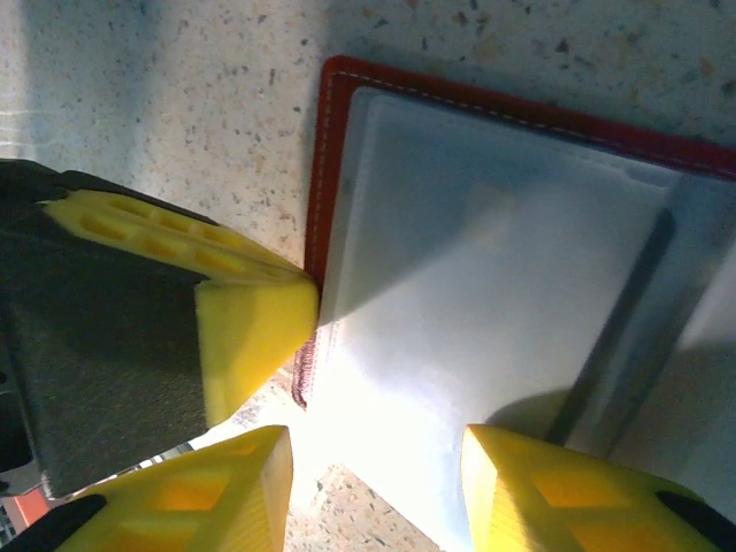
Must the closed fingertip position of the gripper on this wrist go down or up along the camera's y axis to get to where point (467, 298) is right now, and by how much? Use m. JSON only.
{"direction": "up", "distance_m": 0.031}

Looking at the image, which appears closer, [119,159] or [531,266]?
[531,266]

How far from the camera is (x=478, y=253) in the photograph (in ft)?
0.273

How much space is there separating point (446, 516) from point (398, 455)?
1.8 centimetres

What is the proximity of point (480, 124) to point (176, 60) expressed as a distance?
11.8 cm

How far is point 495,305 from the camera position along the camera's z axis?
8.3 cm

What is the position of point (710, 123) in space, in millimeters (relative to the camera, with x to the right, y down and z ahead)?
(48, -22, 63)

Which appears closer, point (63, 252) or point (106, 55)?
point (63, 252)

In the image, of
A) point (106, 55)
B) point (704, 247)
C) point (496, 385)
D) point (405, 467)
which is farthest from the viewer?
point (106, 55)

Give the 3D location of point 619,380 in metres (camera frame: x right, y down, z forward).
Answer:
(0.042, 0.017, 0.075)

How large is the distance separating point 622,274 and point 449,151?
0.118ft

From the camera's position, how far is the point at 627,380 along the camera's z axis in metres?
0.074

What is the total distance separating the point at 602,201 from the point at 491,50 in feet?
0.113

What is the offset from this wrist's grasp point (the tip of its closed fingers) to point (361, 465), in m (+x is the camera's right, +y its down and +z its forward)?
(-0.004, 0.016, 0.031)

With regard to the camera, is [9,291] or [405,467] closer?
[9,291]

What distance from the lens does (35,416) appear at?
0.276ft

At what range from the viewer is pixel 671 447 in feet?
0.242

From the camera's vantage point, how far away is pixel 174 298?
0.279ft

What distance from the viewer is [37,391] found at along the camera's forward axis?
0.270 ft

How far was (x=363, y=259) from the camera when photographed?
0.338 ft

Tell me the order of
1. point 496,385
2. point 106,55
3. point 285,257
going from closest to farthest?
point 496,385 < point 285,257 < point 106,55

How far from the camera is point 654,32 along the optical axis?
6.5 cm

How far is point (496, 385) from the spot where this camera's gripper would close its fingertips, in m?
0.028

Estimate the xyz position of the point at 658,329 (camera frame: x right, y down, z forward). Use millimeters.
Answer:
(45, 8, 70)

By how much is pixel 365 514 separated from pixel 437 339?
83 millimetres

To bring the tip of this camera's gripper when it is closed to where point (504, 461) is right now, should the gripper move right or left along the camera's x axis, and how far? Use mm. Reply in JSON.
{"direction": "right", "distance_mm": 20}
